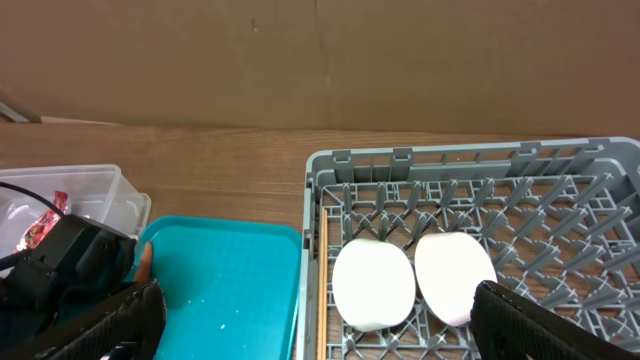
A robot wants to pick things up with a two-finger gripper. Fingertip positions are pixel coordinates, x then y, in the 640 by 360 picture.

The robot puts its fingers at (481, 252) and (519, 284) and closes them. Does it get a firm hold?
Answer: No

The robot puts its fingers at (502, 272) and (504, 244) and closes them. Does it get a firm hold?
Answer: Yes

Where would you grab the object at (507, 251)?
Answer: [[492, 249], [512, 269]]

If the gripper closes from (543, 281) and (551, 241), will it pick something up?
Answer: Yes

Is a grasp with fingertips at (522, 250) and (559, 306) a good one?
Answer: No

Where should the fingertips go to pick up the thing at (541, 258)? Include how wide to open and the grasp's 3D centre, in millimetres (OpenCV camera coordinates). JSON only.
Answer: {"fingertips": [[536, 246], [572, 303]], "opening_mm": 83, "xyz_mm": [333, 134, 452]}

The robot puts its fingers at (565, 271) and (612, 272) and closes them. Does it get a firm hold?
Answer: No

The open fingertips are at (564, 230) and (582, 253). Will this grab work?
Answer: No

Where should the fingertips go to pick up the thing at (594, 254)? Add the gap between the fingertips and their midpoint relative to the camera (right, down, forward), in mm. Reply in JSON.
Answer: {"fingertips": [[553, 218], [594, 267]], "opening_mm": 81, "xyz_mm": [376, 93, 472]}

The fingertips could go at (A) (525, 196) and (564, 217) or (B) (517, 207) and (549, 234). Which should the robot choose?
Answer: B

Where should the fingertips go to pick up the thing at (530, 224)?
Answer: [[523, 215], [541, 228]]

